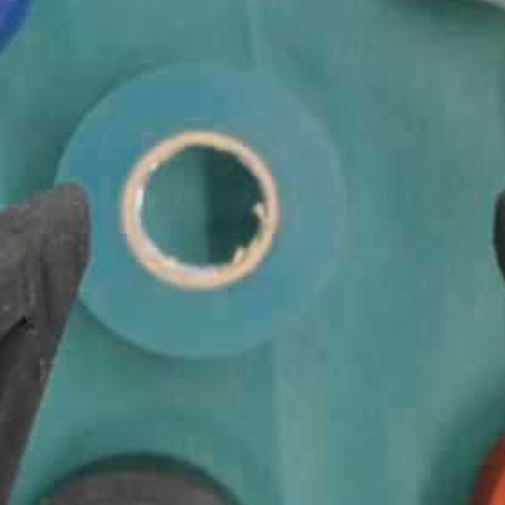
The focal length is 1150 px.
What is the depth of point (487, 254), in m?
0.306
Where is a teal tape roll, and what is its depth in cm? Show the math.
Position in the image: (174, 306)
Edge pixels: (179, 65), (232, 352)
Size in the image = √((232 − 179)² + (352 − 65)²) = 292 px
Actual size ≈ 7.3 cm
Distance from the camera = focal length × actual size ÷ size in the image = 1150 × 7.3 ÷ 292 = 28.8 cm
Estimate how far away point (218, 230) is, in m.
0.302
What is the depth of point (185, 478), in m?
0.283
